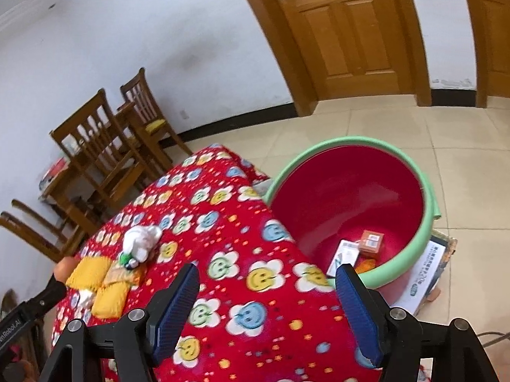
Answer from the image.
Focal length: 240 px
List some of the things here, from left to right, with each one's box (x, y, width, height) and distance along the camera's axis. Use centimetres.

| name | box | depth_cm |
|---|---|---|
| wooden chair | [50, 89, 109, 123] | 101.6 |
| yellow sponge | [66, 257, 46, 35] | 31.3 |
| yellow sponge | [92, 281, 38, 38] | 26.2 |
| wooden chair | [121, 67, 71, 88] | 159.0 |
| white cloth toy | [122, 225, 40, 38] | 28.5 |
| red plastic bucket | [267, 137, 171, 151] | 41.5 |
| white small box | [327, 240, 32, 37] | 48.2 |
| small orange box | [359, 230, 25, 28] | 43.9 |

